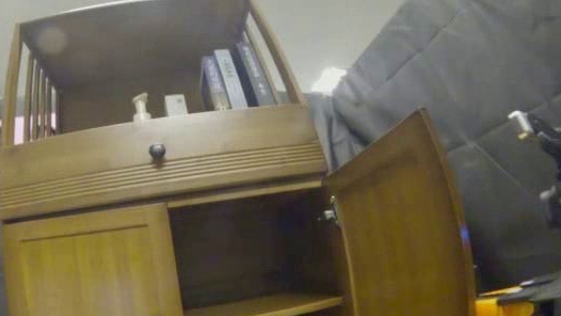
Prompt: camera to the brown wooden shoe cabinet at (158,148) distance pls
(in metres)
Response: 0.578 metres or so.

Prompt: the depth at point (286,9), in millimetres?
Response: 2754 millimetres.

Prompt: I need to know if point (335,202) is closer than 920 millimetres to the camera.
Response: Yep

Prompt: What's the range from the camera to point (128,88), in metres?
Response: Approximately 1.096 metres.

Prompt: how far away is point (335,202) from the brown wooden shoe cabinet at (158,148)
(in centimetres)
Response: It comes to 34.4 centimetres.

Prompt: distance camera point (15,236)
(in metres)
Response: Estimated at 0.431 metres.

